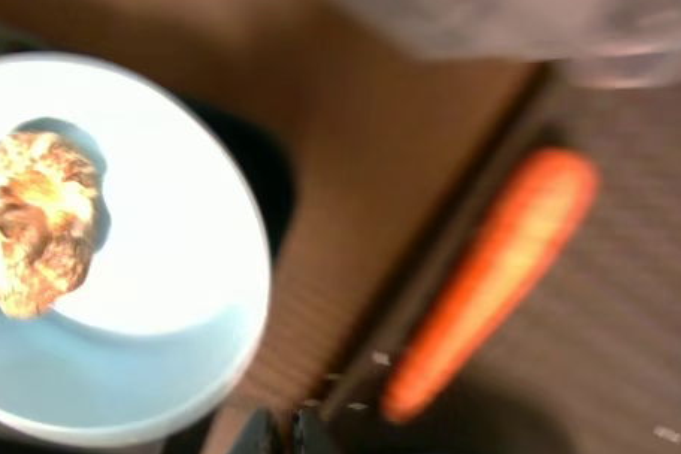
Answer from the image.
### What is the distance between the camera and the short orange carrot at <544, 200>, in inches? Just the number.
7.6

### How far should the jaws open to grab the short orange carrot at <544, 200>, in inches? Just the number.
1.2

